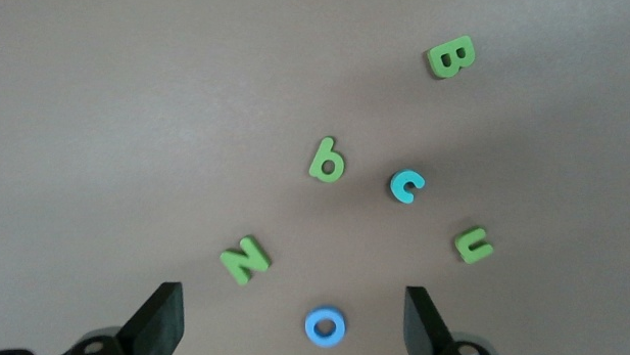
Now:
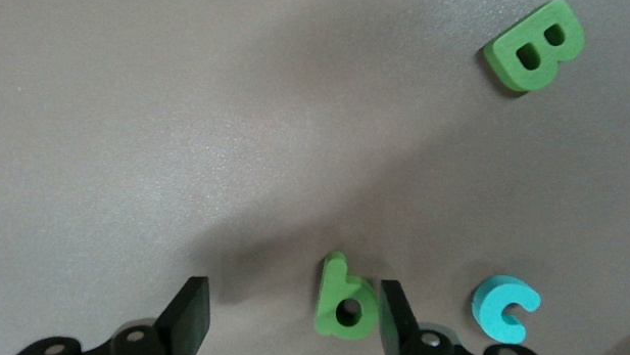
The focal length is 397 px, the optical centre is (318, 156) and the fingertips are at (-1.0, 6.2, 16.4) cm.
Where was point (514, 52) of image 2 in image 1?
[439, 56]
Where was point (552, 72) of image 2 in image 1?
[456, 70]
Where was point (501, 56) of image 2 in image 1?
[433, 57]
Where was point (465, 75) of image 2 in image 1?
[414, 63]
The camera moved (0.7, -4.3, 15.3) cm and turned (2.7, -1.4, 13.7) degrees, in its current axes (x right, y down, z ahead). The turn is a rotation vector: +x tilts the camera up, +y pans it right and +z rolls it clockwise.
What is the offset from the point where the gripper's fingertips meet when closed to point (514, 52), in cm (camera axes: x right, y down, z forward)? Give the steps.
Match in image 1: (439, 56)
Lens distortion: small
Corrected for the turn = (439, 56) rotated by (-2.7, 1.4, -13.7) degrees = (423, 48)
Parallax in x = 423 - 514 = -91 px
Pixels from centre = 423 - 318 = 105 px
Depth = (focal length * move right - pixels from centre * move ahead) / parallax = (397 * 0.7 - 105 * 15.3) / (-91) = (277.9 - 1606.5) / (-91) = -1328.6 / (-91) = 14.6 cm
Right of the camera = (x - centre x) * depth / focal length = (514 - 318) * 14.6 / 397 = 7.2 cm
Down from the camera = (y - centre y) * depth / focal length = (52 - 156) * 14.6 / 397 = -3.8 cm
From the fingertips = (right, down, depth) - fingertips = (7.2, -3.8, 14.6) - (-1.0, 6.2, 16.4) = (8.2, -10.0, -1.8) cm
Between the fingers? no
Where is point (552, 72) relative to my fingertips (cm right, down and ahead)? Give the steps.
Match in image 1: (456, 70)
Lens distortion: small
Corrected for the turn = (456, 70) rotated by (-2.7, 1.4, -13.7) degrees = (443, 57)
Parallax in x = 443 - 552 = -109 px
Pixels from centre = 443 - 318 = 125 px
Depth = (focal length * move right - pixels from centre * move ahead) / parallax = (397 * 0.7 - 125 * 15.3) / (-109) = (277.9 - 1912.5) / (-109) = -1634.6 / (-109) = 15.0 cm
Right of the camera = (x - centre x) * depth / focal length = (552 - 318) * 15.0 / 397 = 8.8 cm
Down from the camera = (y - centre y) * depth / focal length = (72 - 156) * 15.0 / 397 = -3.2 cm
From the fingertips = (right, down, depth) - fingertips = (8.8, -3.2, 15.0) - (-1.0, 6.2, 16.4) = (9.8, -9.4, -1.4) cm
Between the fingers? no
